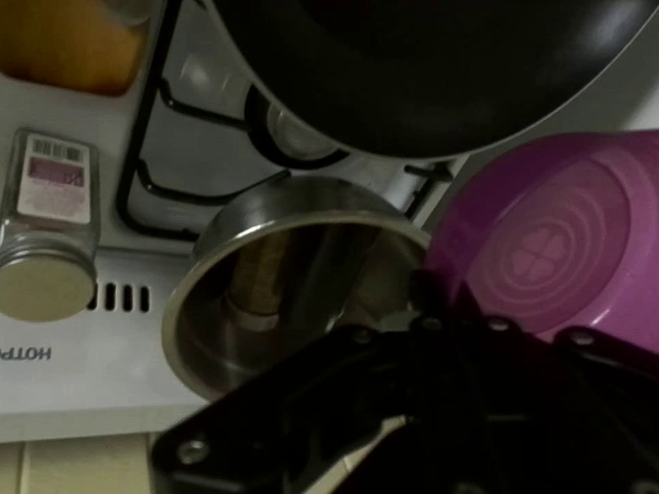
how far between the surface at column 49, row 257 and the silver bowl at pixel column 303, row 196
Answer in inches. 4.8
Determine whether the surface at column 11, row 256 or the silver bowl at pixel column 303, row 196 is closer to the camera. surface at column 11, row 256
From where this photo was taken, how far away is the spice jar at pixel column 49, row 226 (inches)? 9.2
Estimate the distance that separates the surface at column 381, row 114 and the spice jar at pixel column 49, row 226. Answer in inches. 7.0
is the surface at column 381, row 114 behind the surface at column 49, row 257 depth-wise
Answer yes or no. yes
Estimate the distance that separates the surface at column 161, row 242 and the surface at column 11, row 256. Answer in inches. 6.1
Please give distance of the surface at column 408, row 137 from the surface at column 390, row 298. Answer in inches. 4.4
